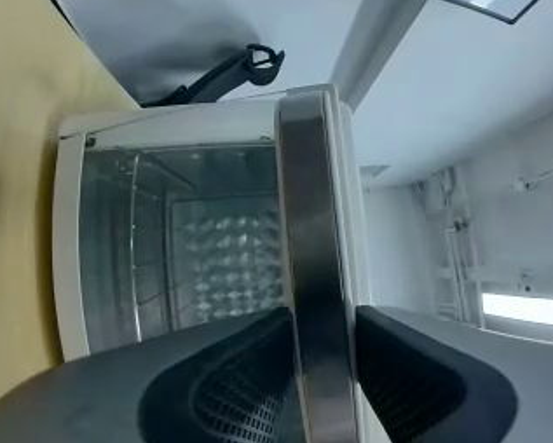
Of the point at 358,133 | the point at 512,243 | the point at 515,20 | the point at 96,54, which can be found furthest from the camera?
the point at 512,243

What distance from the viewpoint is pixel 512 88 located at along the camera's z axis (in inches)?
39.42

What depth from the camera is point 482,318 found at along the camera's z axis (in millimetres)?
2095

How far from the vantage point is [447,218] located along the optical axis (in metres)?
2.598

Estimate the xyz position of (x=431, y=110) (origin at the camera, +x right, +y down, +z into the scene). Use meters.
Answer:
(0.930, -0.657, 1.317)

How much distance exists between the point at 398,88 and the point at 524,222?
189.5 centimetres

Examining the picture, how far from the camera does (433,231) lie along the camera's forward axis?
3.088m

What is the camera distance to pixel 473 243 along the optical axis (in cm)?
219.6

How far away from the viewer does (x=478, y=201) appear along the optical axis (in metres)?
2.143

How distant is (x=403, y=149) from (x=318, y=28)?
4.428ft

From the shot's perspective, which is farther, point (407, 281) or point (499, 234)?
point (407, 281)

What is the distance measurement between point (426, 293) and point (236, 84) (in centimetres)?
325.8

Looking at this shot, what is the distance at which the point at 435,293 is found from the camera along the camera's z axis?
303.2 centimetres

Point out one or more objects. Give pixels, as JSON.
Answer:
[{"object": "metal handle", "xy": [314, 241]}]

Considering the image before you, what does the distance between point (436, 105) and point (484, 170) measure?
4.346ft

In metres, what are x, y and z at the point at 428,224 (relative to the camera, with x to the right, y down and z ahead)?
(1.981, 0.080, 3.119)

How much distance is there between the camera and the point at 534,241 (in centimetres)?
168.1

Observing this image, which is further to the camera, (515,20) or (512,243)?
(512,243)
